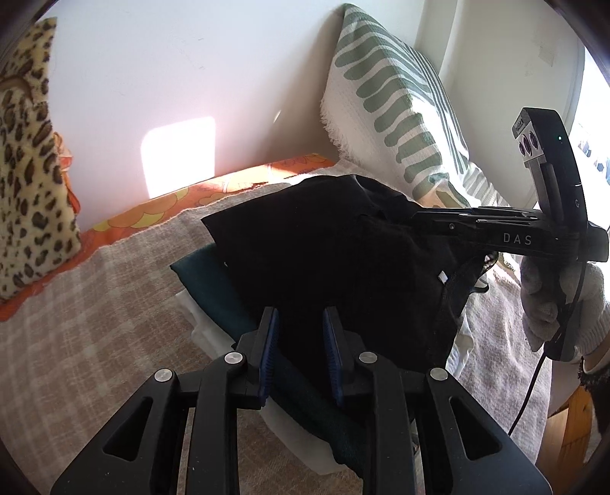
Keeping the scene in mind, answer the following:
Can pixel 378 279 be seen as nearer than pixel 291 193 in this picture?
Yes

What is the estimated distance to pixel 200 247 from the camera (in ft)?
0.75

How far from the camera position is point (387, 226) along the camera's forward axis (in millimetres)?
188

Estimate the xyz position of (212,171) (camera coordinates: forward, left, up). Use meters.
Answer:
(0.448, 0.186, 0.171)

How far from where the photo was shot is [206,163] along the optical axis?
0.42 m

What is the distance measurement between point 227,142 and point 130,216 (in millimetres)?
260

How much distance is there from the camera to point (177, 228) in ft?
0.80

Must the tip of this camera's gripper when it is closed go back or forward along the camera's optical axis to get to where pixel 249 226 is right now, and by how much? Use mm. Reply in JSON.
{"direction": "forward", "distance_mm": 48}

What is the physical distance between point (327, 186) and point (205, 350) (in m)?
0.17

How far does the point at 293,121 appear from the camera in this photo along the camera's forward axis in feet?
1.67

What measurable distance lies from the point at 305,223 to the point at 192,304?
0.10 m

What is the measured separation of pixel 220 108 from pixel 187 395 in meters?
0.45

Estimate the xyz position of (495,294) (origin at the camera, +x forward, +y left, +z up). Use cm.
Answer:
(27.1, -31.1, -6.7)

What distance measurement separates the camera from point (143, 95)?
0.785 feet

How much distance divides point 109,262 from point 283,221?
19.2 cm

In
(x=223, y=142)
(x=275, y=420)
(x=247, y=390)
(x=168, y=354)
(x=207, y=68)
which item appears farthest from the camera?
(x=223, y=142)

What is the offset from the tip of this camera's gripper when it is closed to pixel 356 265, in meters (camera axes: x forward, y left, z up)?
(0.029, -0.039, 0.026)

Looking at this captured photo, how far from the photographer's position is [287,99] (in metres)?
0.45

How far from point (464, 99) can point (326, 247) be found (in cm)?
125.0

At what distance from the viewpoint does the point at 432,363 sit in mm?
118

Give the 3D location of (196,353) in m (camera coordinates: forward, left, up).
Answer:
(0.153, 0.079, -0.077)

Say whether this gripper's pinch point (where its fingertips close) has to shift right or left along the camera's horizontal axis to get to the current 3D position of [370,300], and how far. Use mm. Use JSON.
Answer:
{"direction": "right", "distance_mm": 45}

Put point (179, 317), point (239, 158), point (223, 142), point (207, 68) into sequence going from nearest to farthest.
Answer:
point (179, 317) → point (207, 68) → point (223, 142) → point (239, 158)

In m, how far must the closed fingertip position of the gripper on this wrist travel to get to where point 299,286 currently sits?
0.02

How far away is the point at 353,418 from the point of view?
94mm

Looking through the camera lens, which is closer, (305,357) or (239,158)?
(305,357)

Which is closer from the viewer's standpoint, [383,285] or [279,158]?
[383,285]
